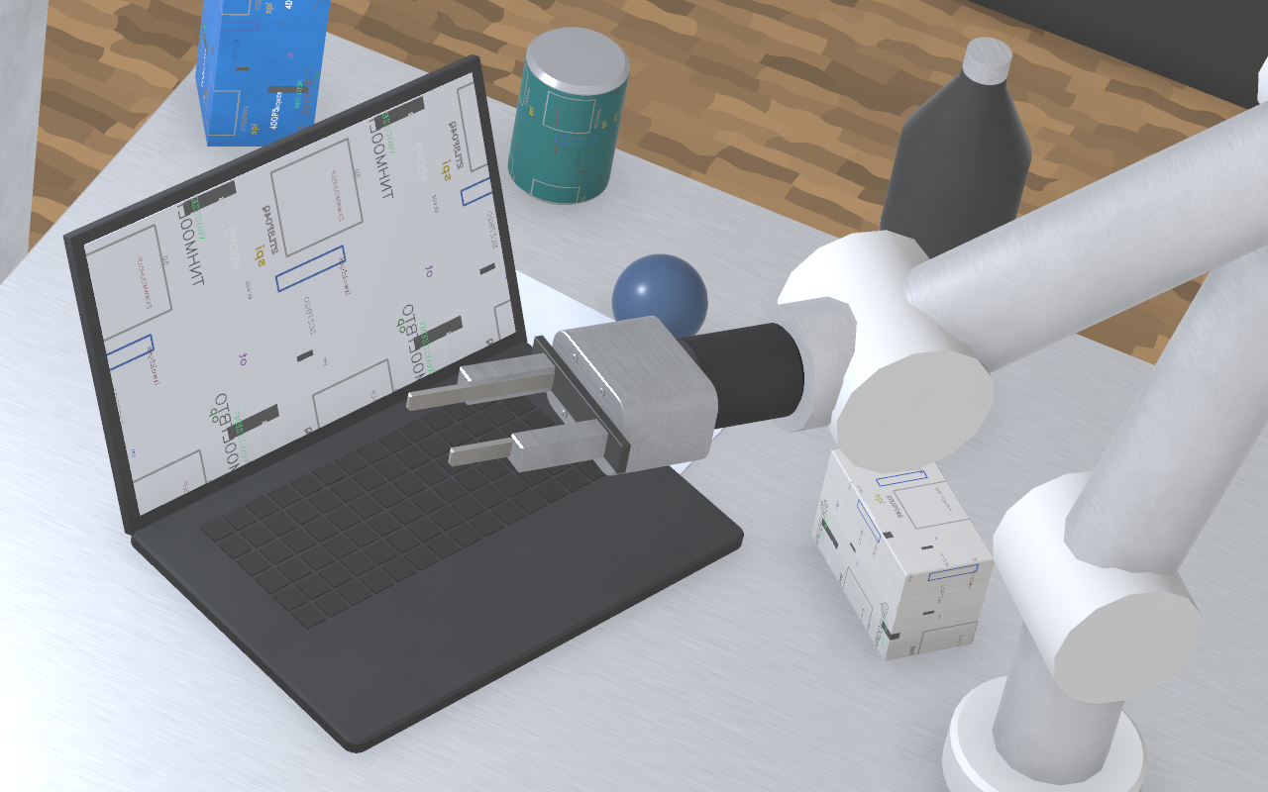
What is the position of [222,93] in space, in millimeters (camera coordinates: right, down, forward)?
(-291, -214, 3437)

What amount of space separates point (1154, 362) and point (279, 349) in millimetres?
1520

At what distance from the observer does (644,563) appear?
3.202 m

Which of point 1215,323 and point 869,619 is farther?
point 869,619

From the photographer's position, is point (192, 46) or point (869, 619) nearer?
point (869, 619)

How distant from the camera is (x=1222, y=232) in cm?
279.1

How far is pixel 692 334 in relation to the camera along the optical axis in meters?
3.353

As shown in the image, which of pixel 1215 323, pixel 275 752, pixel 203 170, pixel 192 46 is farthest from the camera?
pixel 192 46

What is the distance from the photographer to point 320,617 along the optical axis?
3.121 metres

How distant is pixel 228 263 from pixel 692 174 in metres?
1.528

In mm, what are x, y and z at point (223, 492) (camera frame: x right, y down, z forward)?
(-269, 63, 3193)

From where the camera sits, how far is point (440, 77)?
324.3 cm

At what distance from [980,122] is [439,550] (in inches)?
17.75

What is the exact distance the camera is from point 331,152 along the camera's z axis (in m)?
3.194

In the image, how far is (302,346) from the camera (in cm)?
321.4

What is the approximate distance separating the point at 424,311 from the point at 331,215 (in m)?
0.112

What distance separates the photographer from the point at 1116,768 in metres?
3.096

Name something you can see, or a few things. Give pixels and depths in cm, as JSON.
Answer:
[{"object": "box", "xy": [902, 555], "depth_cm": 314.6}, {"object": "laptop", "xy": [313, 439], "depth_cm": 323.8}]
